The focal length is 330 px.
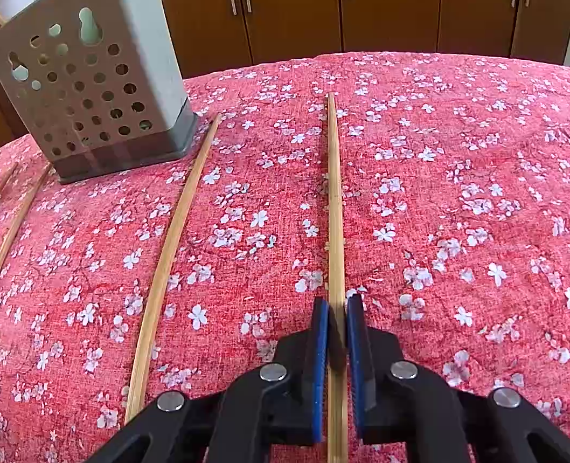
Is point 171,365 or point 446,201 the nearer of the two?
point 171,365

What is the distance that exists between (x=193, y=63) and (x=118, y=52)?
4.243 feet

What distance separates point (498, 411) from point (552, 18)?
1763 mm

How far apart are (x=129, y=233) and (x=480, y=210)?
19.3 cm

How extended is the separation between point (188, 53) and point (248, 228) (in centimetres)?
135.0

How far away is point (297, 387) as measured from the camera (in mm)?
78

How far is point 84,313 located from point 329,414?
131 mm

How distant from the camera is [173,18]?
1095mm

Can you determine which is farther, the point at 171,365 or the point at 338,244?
the point at 338,244

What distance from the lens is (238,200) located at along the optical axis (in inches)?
7.13

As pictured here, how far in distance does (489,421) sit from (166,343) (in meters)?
0.12

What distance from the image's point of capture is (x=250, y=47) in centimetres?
121.5

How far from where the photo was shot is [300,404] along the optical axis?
0.07 meters

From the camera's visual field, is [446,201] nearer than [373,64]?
Yes

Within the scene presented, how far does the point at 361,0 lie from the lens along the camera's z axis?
1.04 metres

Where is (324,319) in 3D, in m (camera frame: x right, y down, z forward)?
(0.013, 0.029, 0.107)

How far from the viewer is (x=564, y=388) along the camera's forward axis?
83 millimetres

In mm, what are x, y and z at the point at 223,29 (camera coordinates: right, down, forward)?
(-278, -801, 1149)

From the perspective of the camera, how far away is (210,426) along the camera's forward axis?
0.07 m

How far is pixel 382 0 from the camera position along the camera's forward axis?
1.03 meters

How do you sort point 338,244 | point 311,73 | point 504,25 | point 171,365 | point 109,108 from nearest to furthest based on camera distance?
point 171,365 < point 338,244 < point 109,108 < point 311,73 < point 504,25

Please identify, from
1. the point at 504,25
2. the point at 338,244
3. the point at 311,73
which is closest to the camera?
the point at 338,244

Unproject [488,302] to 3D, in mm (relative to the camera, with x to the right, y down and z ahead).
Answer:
(82, 30, 116)
